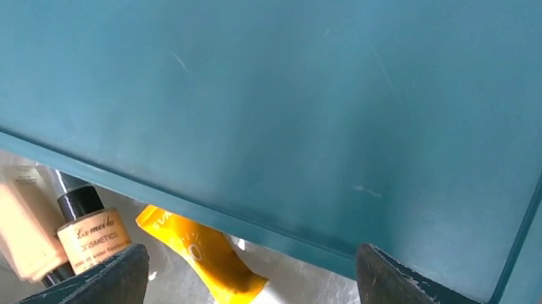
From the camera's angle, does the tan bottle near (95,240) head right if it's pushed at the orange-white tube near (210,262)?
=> yes
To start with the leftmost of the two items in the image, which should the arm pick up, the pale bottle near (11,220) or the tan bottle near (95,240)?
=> the pale bottle
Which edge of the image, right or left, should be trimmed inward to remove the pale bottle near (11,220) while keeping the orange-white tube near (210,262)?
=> left
